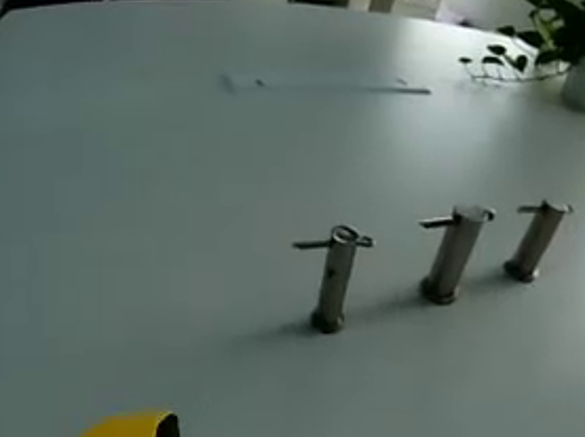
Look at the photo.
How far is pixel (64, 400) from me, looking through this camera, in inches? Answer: around 7.3 inches
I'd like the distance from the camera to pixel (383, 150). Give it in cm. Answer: around 42.8 centimeters
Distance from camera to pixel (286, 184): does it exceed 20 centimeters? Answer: yes
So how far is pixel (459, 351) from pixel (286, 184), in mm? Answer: around 187 millimeters
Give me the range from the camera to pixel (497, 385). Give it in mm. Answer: around 213 millimeters
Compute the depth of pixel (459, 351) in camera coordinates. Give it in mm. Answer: around 233 millimeters
